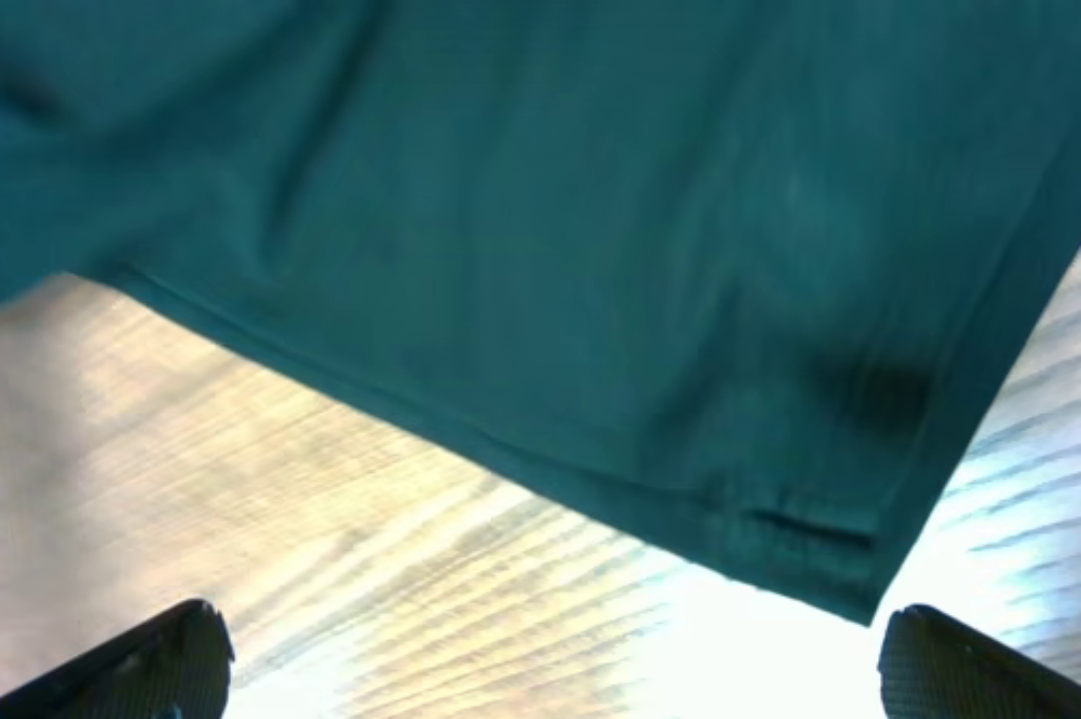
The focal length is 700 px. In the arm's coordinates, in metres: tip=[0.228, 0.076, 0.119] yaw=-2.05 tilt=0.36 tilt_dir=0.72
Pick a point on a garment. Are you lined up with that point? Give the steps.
Garment: pixel (653, 237)
Going straight down, the gripper lands at: (702, 374)
Error right in the picture ≈ -0.017 m
Error up in the picture ≈ 0.042 m
Picture right, in the arm's axes = (cos(yaw), sin(yaw)) = (cos(-2.05), sin(-2.05)) = (-0.461, -0.887)
Picture up, in the arm's axes = (-sin(yaw), cos(yaw)) = (0.887, -0.461)
Move = error right * picture right + error up * picture up = -0.017 * (-0.461, -0.887) + 0.042 * (0.887, -0.461) = (0.045, -0.004) m
Goal = tip + move = (0.228, 0.076) + (0.045, -0.004) = (0.273, 0.072) m
Distance to move = sqrt(0.045^2 + (-0.004)^2) = 0.045 m
Lined up (within 0.02 m)? 0.045 >= 0.02, so no
